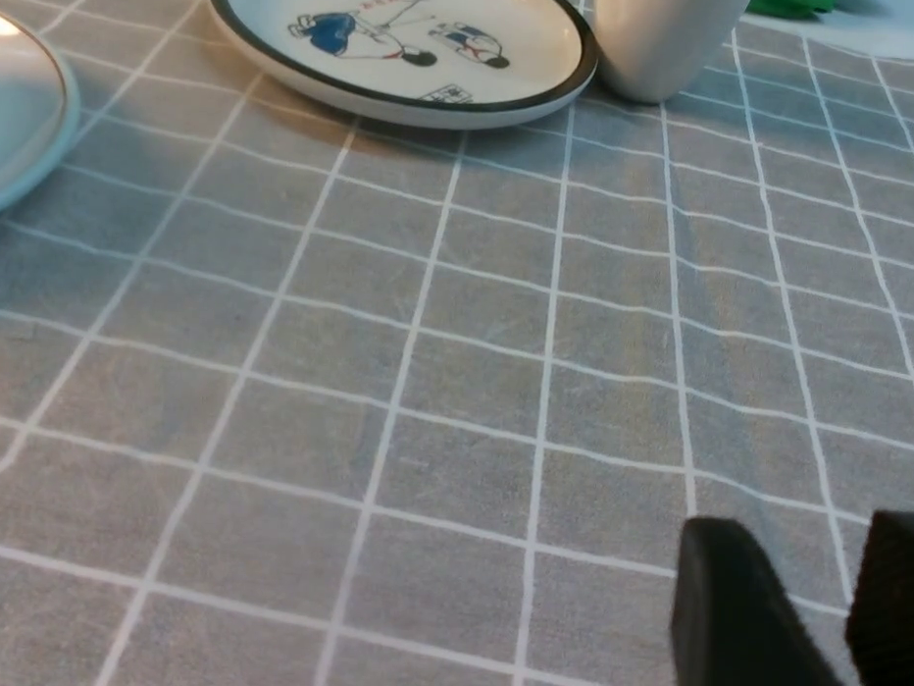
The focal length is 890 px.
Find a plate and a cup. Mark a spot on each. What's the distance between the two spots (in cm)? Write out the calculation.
Plate: at (441, 54), depth ~ 45.5 cm
Cup: at (668, 20), depth ~ 43.3 cm
Difference across the image ~ 11.1 cm
Depth difference = 45.5 - 43.3 = 2.2 cm
Straight-line distance = sqrt(difference across the image**2 + depth difference**2) = sqrt(11.1**2 + 2.2**2) = 11.3 cm
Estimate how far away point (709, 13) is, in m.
0.430
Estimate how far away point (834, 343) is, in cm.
36.4
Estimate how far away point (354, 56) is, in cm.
43.5
